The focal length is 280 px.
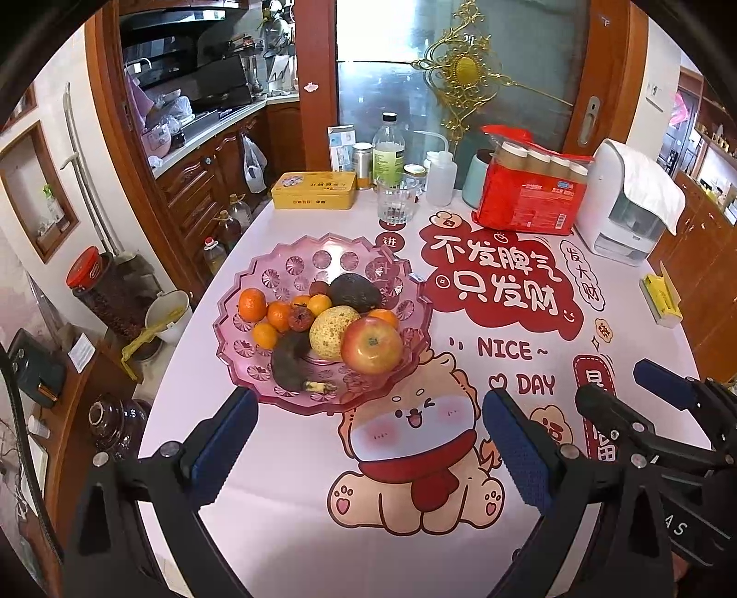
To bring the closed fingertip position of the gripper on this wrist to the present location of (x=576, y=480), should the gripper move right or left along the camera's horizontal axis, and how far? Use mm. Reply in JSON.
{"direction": "right", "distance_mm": 59}

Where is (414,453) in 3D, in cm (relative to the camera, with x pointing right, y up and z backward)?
(5.6, -16.5, -30.0)

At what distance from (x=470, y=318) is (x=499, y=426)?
0.346 meters

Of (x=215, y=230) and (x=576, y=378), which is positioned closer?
(x=576, y=378)

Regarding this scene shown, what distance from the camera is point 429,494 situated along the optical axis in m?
0.268

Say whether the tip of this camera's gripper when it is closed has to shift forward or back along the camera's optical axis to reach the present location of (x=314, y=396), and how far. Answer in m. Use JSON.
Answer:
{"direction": "forward", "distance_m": 0.150}

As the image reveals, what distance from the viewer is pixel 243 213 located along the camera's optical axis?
5.050ft

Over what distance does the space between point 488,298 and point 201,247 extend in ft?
4.660

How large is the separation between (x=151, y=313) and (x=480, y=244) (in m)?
1.411

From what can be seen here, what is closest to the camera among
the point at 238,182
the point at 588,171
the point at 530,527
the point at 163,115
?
the point at 530,527

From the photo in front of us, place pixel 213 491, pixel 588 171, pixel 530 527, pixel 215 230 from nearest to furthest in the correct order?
pixel 213 491, pixel 530 527, pixel 588 171, pixel 215 230

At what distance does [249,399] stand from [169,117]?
1.542 m

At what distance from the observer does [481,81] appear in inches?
17.83

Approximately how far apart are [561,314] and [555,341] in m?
0.070

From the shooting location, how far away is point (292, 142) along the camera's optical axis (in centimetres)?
183.5

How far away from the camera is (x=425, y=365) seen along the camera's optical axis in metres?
0.372

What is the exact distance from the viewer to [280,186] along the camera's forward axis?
57.8 centimetres

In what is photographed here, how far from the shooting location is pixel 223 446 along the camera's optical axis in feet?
0.257

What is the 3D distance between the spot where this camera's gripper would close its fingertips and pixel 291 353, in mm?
217

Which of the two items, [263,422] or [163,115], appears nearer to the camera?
[263,422]

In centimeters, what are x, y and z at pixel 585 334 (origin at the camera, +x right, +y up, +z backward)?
(39.6, -4.1, -40.0)

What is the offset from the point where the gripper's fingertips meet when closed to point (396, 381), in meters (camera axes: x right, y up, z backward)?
(0.031, -0.037, -0.156)

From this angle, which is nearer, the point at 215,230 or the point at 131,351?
the point at 131,351

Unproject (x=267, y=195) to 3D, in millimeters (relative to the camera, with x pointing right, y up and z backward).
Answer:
(-736, 864, -1885)

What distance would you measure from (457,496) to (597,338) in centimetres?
38.4

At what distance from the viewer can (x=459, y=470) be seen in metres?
0.284

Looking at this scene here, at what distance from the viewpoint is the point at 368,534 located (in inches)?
9.44
